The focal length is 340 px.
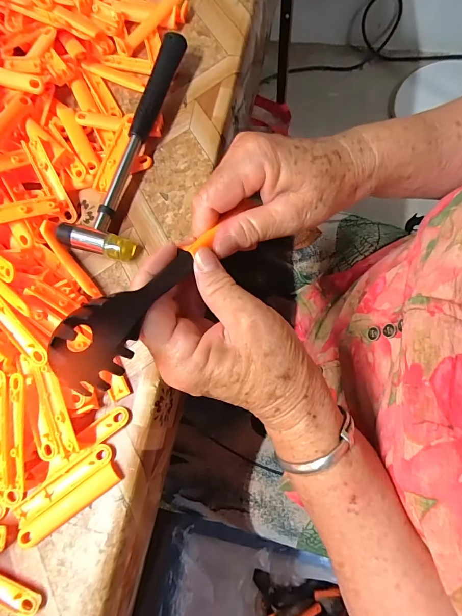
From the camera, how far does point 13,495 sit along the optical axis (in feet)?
0.771

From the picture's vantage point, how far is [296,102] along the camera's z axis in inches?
54.10

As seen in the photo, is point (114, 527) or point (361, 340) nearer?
point (114, 527)

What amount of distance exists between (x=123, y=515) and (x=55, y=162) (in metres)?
0.277

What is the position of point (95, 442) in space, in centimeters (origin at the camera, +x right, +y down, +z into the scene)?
(-9.4, 9.4, 23.9)

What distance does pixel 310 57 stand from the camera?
1.423m

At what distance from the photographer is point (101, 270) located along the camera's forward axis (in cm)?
27.9

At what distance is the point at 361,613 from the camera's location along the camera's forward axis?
0.197 meters

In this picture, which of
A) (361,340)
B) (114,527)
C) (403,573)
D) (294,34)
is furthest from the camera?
(294,34)

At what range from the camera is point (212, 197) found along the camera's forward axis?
213mm

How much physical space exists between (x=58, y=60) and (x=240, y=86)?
17.0cm

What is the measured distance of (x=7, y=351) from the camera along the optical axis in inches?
9.51

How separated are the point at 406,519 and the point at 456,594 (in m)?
0.043

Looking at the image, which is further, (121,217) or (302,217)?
(121,217)

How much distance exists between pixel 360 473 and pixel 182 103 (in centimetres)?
33.1

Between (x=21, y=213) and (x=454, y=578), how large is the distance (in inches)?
13.91

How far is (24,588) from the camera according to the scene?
222 millimetres

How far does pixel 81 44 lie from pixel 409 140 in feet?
1.036

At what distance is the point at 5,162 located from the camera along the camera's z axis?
0.925ft

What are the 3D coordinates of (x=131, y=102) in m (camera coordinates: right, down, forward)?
(-0.093, -0.194, 0.325)

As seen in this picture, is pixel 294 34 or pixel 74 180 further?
pixel 294 34

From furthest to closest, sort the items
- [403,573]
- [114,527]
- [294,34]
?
1. [294,34]
2. [114,527]
3. [403,573]

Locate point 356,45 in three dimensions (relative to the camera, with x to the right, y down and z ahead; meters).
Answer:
(0.516, -1.079, 1.416)
